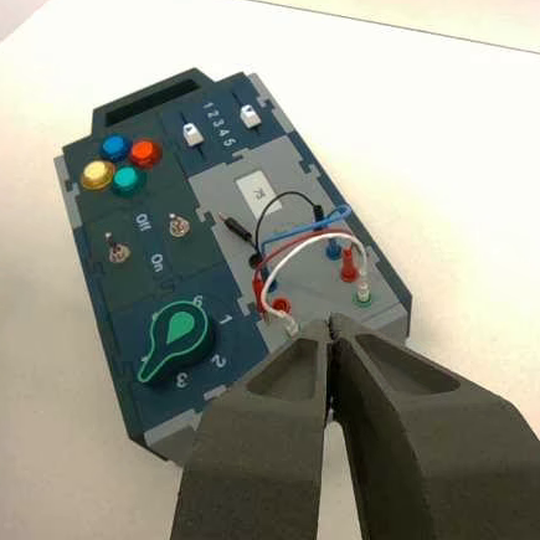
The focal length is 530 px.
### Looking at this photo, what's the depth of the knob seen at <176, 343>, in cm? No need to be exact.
Roughly 36 centimetres from the viewpoint.

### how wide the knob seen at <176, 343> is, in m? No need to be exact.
I'd put it at 0.05 metres.

